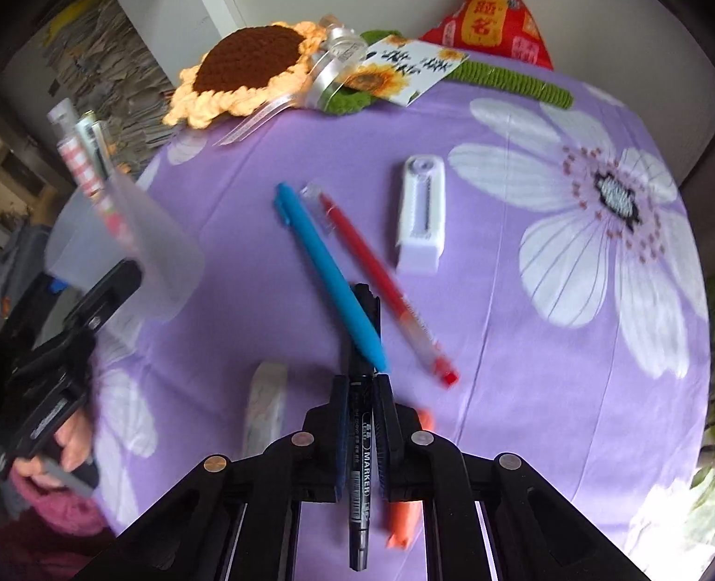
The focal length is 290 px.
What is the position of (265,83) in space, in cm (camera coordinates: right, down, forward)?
(-8.7, -19.8, 21.0)

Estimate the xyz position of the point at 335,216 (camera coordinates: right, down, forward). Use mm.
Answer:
(-13, -43, 163)

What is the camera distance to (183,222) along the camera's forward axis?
20.1 centimetres

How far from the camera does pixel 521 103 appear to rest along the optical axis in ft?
0.62

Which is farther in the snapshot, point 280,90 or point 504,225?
point 280,90

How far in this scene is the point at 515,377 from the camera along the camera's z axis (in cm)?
11.7

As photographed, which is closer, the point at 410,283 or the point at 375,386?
the point at 375,386

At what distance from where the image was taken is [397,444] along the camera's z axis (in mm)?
75

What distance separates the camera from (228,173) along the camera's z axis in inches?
8.33

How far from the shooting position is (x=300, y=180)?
0.618 ft

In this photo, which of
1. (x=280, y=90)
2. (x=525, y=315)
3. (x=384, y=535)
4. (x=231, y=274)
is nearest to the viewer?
(x=384, y=535)

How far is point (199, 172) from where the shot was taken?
225mm

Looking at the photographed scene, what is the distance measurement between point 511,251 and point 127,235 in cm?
20.7

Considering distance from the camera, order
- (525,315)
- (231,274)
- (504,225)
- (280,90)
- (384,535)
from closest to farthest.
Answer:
(384,535) < (525,315) < (504,225) < (231,274) < (280,90)

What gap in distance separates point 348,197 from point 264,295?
79mm

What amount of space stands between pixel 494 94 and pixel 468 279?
197mm

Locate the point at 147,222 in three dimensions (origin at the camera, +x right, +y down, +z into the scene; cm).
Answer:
(-11.8, -4.0, 12.7)

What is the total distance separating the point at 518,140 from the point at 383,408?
20.9cm

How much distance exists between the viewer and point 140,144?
88.6 cm

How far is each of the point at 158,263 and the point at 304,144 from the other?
0.456 feet

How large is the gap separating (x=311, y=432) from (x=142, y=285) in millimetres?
135

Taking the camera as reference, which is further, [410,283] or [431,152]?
[431,152]

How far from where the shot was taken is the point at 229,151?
8.88 inches
